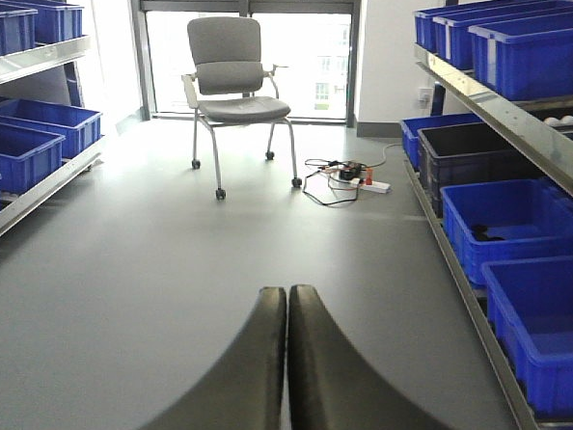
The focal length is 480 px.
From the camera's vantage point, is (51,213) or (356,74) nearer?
(51,213)

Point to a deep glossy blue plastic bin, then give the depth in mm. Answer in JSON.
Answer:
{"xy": [543, 377], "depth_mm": 949}

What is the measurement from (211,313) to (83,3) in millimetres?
2186

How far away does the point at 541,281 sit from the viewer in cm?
121.8

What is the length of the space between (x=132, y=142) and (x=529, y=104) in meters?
2.85

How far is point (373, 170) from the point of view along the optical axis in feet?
9.55

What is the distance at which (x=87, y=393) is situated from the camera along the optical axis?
1.35 m

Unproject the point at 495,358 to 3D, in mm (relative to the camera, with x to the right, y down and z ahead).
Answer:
(514, 353, 1194)

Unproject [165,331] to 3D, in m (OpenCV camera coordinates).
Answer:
(-0.397, 0.382, 1.581)

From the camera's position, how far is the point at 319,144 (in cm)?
339.4

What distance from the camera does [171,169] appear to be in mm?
2943

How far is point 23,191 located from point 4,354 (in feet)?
2.61

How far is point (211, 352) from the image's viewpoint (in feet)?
4.90

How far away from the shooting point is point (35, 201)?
207.8 cm

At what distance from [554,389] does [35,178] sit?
6.717 feet

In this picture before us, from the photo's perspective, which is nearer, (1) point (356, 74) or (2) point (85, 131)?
(2) point (85, 131)

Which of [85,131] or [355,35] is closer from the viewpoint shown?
[85,131]

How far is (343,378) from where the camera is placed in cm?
7.8
